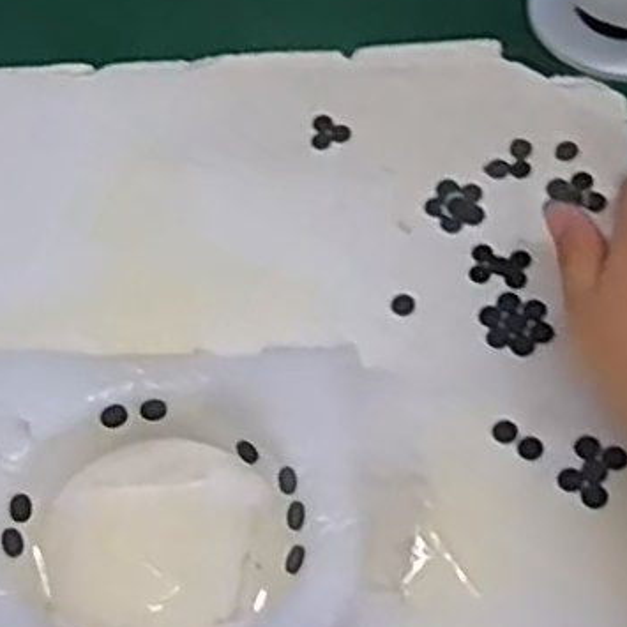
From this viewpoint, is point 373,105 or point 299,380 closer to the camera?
point 299,380

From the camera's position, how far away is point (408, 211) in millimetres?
464

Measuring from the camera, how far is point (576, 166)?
47.6 centimetres

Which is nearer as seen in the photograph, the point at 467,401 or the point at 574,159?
the point at 467,401

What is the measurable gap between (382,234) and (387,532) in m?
0.140

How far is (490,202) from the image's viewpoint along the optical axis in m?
0.467

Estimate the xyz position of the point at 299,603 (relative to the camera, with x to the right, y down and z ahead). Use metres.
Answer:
(-0.005, 0.100, 0.341)

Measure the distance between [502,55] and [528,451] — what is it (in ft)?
0.648

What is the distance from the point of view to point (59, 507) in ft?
1.263

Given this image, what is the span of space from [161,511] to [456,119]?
0.748 ft

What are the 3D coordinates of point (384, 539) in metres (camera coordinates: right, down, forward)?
(0.027, 0.086, 0.381)

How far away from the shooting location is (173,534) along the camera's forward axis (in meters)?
0.385

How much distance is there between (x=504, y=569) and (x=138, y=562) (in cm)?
13.9

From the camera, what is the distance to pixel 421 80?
49.2 cm

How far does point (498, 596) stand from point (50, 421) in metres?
0.180

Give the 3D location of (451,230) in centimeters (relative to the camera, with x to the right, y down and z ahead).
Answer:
(6.0, -3.6, 46.0)

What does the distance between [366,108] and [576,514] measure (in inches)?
8.27

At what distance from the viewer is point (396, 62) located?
49.6 cm

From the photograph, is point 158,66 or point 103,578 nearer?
point 103,578

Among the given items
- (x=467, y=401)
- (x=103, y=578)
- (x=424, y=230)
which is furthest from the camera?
(x=424, y=230)

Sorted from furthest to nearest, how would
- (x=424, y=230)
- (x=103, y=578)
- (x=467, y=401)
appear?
(x=424, y=230), (x=467, y=401), (x=103, y=578)

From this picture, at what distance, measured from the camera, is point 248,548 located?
38.2 cm

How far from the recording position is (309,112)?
1.592 feet
